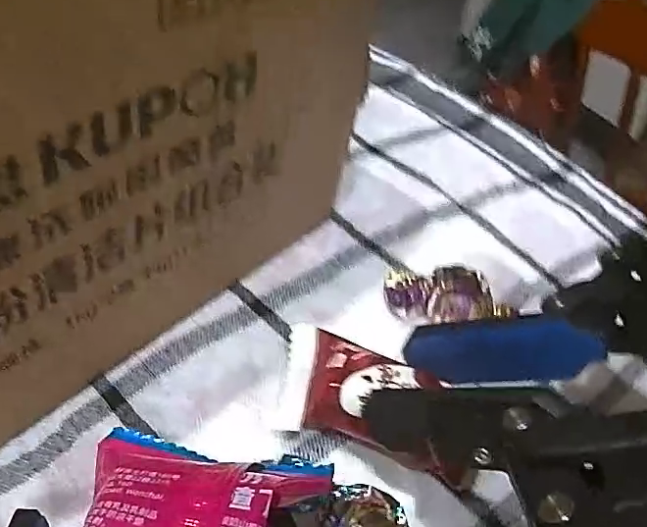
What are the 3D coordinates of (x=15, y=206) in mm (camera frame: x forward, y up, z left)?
(112, 13, 62)

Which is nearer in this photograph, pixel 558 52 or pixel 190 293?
pixel 190 293

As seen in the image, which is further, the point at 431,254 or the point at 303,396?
the point at 431,254

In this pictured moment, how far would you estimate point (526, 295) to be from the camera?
245 mm

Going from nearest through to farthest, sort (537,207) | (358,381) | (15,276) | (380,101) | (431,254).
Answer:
(15,276)
(358,381)
(431,254)
(537,207)
(380,101)

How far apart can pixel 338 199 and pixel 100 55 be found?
0.16m

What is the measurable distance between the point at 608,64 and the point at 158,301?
534mm

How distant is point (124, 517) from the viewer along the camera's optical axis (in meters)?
0.10

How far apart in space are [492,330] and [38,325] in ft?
0.39

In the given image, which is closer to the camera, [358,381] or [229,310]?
[358,381]

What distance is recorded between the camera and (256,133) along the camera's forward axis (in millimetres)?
170

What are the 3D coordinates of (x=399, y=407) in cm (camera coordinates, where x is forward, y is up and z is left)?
(14.7, -3.5, -2.0)

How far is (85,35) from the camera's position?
103mm

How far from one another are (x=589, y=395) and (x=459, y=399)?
0.348 feet

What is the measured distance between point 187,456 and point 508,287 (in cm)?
16.6

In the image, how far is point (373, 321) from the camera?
21.8 cm

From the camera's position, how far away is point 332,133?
0.21 meters

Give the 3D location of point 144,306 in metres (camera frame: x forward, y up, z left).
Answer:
(0.174, -0.013, 0.053)

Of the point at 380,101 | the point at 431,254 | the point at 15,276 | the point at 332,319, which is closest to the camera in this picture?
the point at 15,276

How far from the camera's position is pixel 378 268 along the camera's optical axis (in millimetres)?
239

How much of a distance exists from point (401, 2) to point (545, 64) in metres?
2.41

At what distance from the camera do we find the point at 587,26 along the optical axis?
47.5 cm

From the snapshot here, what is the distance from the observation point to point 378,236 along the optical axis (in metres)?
0.25
